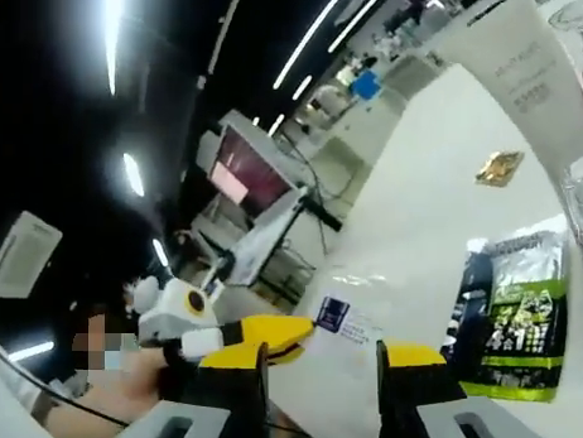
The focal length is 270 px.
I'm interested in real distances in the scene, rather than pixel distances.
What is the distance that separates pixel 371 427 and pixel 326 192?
3519mm

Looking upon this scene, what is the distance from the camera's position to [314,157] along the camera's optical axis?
3487mm

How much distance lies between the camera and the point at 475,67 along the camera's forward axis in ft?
0.313

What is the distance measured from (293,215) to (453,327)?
1.428 ft

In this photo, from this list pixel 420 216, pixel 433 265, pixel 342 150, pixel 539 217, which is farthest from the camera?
pixel 342 150

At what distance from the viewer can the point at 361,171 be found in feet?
11.292

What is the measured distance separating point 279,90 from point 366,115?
112.50 inches

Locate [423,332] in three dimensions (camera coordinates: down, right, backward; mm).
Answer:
(113, 128, -225)

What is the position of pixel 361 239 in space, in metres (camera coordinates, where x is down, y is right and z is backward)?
(0.040, 0.138, -0.515)

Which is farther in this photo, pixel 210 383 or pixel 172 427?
pixel 210 383

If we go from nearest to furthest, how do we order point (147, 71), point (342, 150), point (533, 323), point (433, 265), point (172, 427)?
1. point (172, 427)
2. point (533, 323)
3. point (433, 265)
4. point (147, 71)
5. point (342, 150)

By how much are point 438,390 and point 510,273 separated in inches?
7.27

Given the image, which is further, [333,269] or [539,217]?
[333,269]

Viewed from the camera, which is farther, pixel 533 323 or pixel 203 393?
pixel 533 323

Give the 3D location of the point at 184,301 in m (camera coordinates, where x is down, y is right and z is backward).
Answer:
(0.079, -0.106, -0.240)

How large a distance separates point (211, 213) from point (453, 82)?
4727 mm

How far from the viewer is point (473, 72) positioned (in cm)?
9.8

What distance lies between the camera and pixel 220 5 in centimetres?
217.4

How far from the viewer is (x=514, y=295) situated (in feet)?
0.508

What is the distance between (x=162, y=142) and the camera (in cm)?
69.1

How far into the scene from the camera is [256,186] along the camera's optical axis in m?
0.711

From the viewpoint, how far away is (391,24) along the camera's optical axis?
359.4 cm

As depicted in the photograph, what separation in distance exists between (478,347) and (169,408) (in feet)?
0.704
